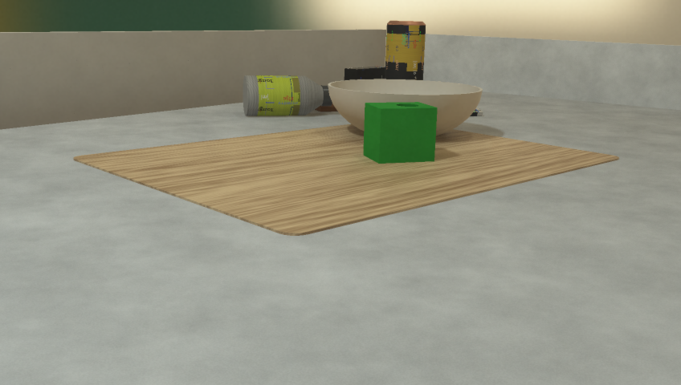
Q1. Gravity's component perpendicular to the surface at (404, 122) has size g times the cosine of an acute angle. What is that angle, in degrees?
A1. Around 90°

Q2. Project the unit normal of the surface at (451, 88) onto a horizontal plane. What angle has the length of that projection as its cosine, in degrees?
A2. Around 10°

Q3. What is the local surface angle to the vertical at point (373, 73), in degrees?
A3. Around 0°

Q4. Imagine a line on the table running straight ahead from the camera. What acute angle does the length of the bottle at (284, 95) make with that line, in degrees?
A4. Around 76°

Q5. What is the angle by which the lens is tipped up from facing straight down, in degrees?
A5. Around 76°

